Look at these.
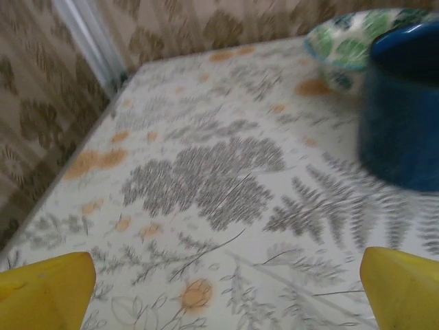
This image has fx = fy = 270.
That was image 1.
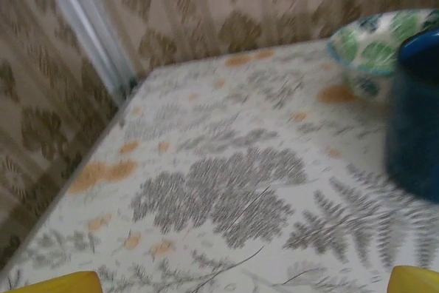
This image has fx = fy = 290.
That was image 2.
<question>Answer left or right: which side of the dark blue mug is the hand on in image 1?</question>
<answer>left</answer>
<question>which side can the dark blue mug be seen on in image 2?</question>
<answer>right</answer>
